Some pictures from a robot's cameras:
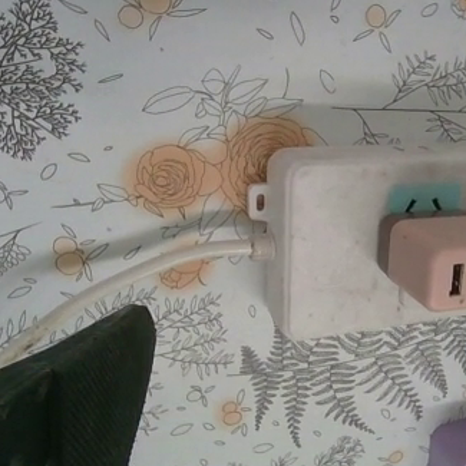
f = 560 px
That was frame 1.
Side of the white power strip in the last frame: right.
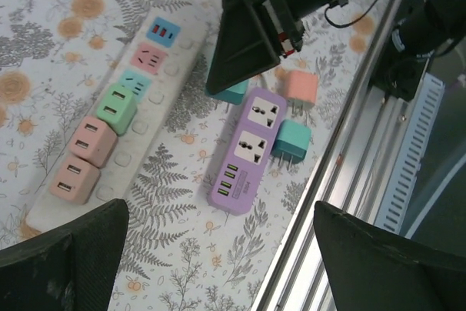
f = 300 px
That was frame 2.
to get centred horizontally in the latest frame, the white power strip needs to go right.
